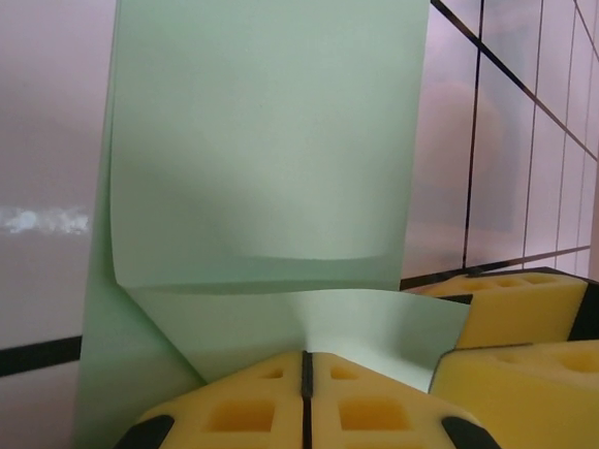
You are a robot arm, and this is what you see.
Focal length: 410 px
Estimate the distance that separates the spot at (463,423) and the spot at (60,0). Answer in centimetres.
Close to 8.7 cm.

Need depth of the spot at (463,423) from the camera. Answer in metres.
0.062 m, roughly.

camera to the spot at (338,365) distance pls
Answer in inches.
Depth: 3.2 in.

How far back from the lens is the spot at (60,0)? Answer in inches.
That's 2.3 in.

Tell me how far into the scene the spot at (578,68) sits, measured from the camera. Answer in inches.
About 13.7 in.

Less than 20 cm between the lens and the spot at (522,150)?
No

